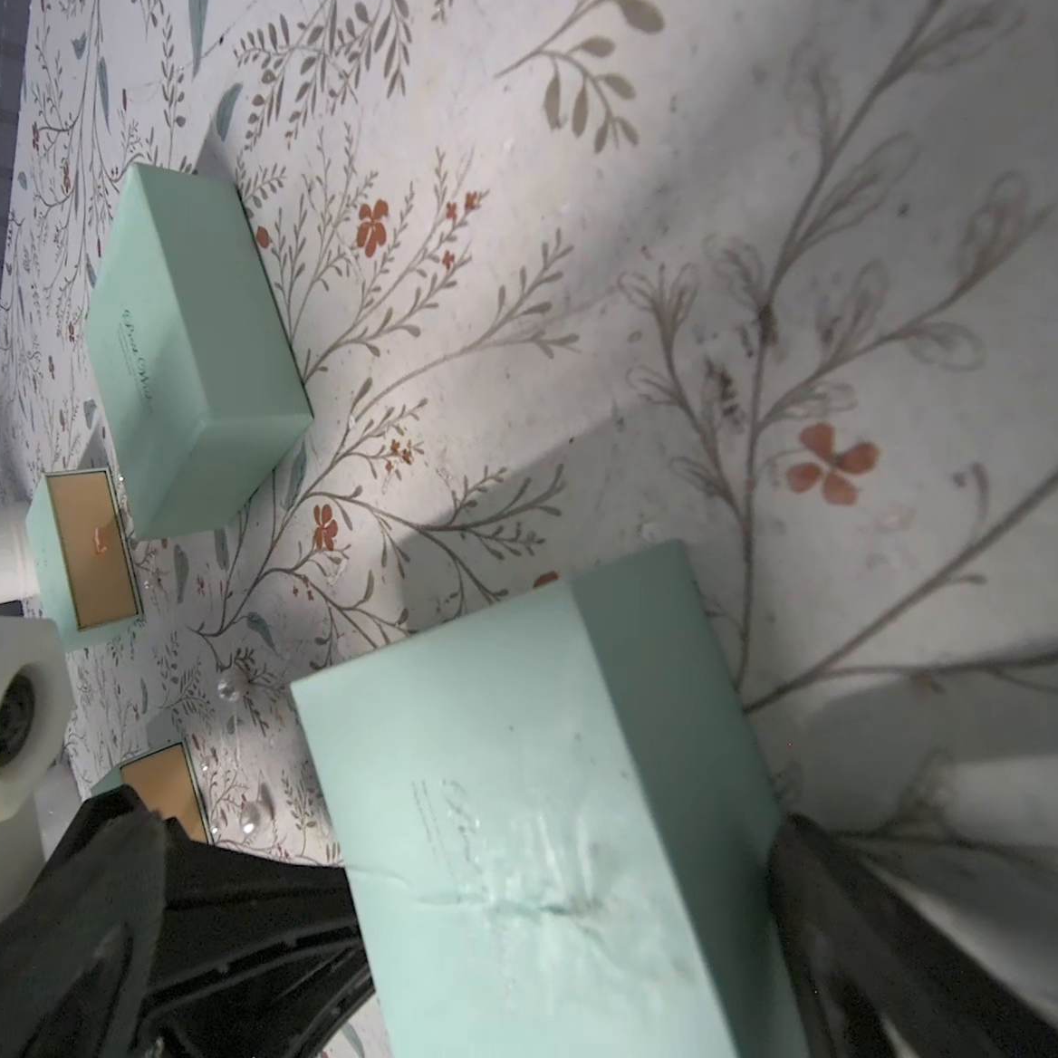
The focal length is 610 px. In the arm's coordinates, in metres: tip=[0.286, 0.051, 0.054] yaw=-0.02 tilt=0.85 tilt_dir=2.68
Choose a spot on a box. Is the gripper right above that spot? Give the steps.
Box: pixel (553, 806)
Spot straight below the gripper: (513, 824)
Offset right in the image ≈ 0.008 m
Offset up in the image ≈ 0.006 m
Image right, in the arm's axes = (cos(yaw), sin(yaw)) = (cos(-0.02), sin(-0.02)) = (1.000, -0.020)
Image up, in the arm's axes = (-sin(yaw), cos(yaw)) = (0.020, 1.000)
Move = offset right * image right + offset up * image up = 0.008 * (1.000, -0.020) + 0.006 * (0.020, 1.000) = (0.008, 0.006) m
New position = tip + move = (0.286, 0.051) + (0.008, 0.006) = (0.294, 0.057) m
Length of the move = sqrt(0.008^2 + 0.006^2) = 0.010 m
Lined up (within 0.02 m)? 0.010 < 0.02, so yes
